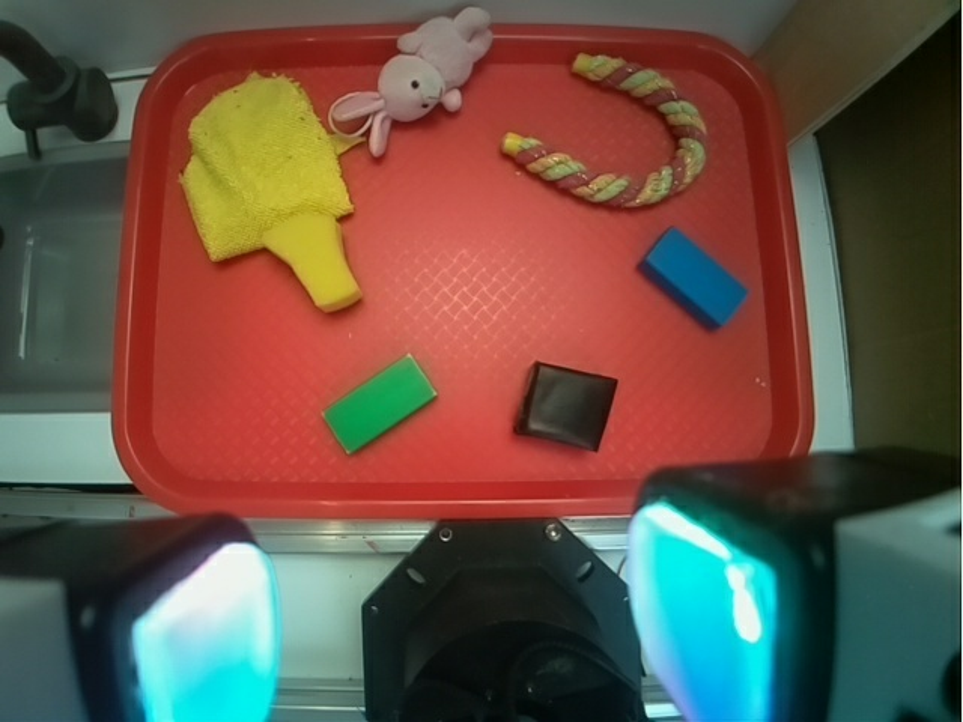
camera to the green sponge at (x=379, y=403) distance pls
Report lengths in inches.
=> 11.0
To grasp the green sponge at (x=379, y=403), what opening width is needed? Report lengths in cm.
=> 2.9
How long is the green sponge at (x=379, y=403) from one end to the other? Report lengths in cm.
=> 6.0
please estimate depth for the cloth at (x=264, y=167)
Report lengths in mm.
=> 279
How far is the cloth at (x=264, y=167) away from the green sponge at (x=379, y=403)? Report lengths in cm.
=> 15.1
